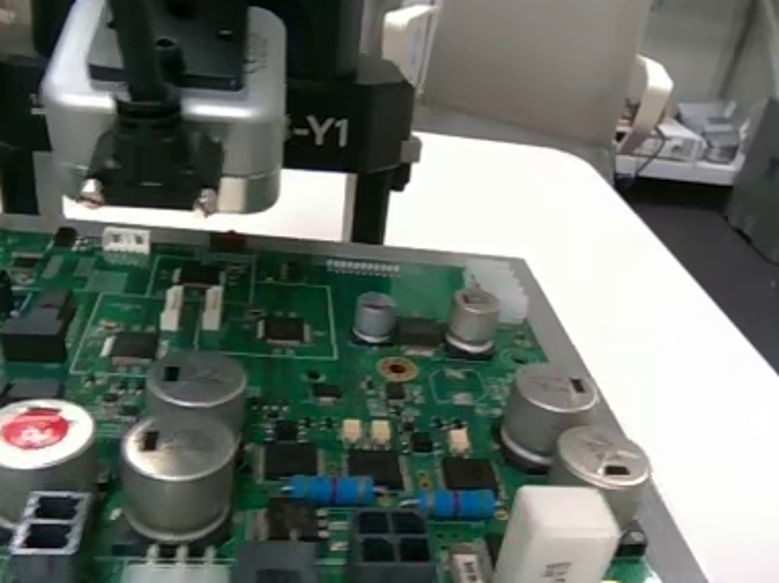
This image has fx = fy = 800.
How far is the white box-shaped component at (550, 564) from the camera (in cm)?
11.5
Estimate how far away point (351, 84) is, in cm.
21.1
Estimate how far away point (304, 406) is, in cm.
17.0
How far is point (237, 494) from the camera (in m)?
0.14
